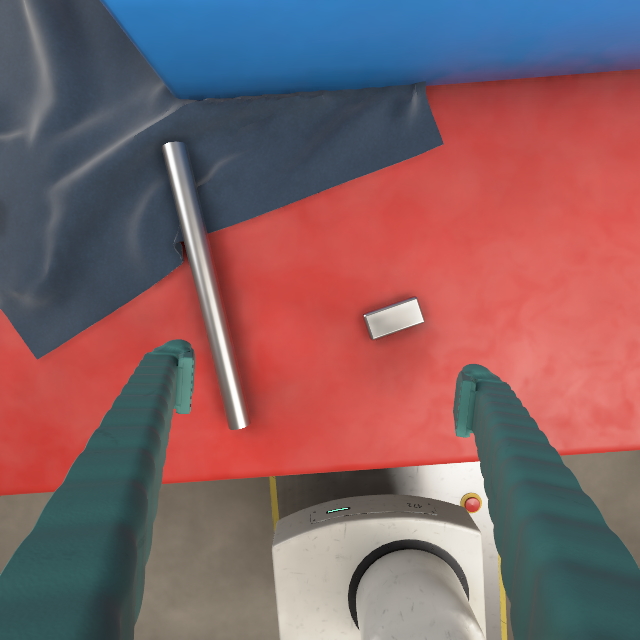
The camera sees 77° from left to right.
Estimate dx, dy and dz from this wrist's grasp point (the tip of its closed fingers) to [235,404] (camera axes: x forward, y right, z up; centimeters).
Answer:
(3.7, -7.5, -2.4)

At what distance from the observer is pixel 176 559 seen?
1.197 meters

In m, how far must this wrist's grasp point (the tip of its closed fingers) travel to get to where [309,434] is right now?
0.082

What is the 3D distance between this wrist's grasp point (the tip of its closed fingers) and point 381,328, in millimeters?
76

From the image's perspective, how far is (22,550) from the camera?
7.5 cm

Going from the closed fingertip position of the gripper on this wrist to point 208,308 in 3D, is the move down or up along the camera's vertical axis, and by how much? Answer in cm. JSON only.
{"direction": "up", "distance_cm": 5.6}

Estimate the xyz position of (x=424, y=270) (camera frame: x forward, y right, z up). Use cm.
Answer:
(34.6, 9.1, 4.3)

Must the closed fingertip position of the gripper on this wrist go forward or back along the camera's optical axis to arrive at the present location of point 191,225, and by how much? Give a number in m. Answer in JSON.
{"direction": "forward", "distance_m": 0.024}

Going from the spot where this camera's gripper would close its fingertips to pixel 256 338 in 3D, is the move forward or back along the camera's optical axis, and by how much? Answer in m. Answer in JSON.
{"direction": "forward", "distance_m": 0.052}

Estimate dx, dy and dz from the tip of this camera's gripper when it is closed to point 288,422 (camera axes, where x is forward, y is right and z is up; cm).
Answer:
(5.8, -3.2, -4.5)

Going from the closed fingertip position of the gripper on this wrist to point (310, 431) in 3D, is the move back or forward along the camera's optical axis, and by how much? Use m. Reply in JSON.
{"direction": "forward", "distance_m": 0.058}

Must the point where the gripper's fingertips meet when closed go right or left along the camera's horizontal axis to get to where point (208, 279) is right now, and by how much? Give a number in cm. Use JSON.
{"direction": "left", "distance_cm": 9.5}

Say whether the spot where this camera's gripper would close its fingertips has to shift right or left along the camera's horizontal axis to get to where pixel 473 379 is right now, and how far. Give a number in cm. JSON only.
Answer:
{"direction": "right", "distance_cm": 9.9}

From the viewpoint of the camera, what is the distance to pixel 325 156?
33.2 centimetres

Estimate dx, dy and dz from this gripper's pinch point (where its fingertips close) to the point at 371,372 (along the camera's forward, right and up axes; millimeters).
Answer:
(54, 42, 0)

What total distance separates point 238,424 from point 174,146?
9.15 inches

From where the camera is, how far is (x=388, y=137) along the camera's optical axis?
1.100 ft

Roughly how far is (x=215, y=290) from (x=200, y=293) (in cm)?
1.2

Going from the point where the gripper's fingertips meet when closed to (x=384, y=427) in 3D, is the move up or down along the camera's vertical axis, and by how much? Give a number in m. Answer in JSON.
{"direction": "down", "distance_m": 0.049}
